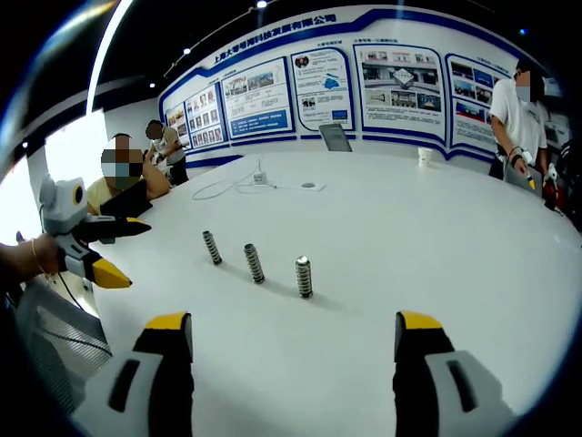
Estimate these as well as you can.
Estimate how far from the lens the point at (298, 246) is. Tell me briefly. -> Depth: 30.9 cm.
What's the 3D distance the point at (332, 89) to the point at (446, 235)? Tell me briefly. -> Around 212.5 cm, point to point.
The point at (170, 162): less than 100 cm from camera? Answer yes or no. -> no
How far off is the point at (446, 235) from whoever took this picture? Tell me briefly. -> I'd say 27.7 cm.
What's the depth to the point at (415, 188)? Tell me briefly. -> Maybe 47.5 cm.
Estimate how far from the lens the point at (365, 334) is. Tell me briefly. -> Approximately 16.3 cm.
